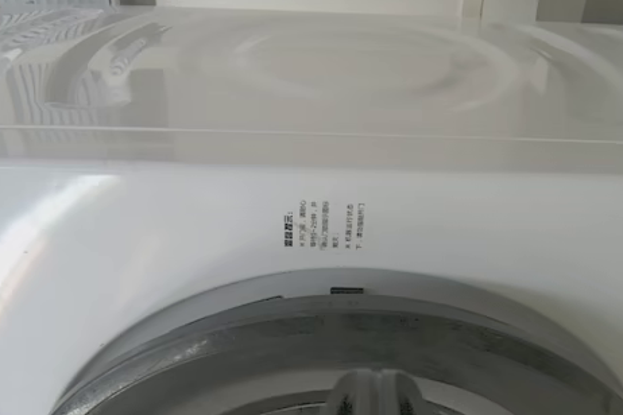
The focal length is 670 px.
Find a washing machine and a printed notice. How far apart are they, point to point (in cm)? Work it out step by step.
Washing machine: pixel (115, 217), depth ≈ 36.7 cm
Printed notice: pixel (324, 227), depth ≈ 37.5 cm
Gap across the image ≈ 11.5 cm
Depth gap = 37.5 - 36.7 = 0.8 cm
Total distance = √(gap across the image² + depth gap²) = √(11.5² + 0.8²) = 11.5 cm
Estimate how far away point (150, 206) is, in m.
0.36
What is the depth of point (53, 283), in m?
0.39
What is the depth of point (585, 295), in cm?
40.6
